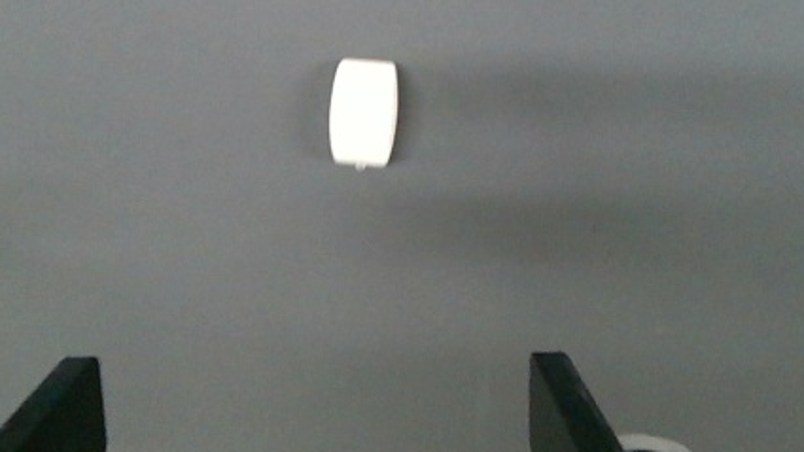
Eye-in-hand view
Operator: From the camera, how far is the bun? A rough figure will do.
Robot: 16 inches
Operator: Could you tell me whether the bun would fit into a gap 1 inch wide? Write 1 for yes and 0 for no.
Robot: 0
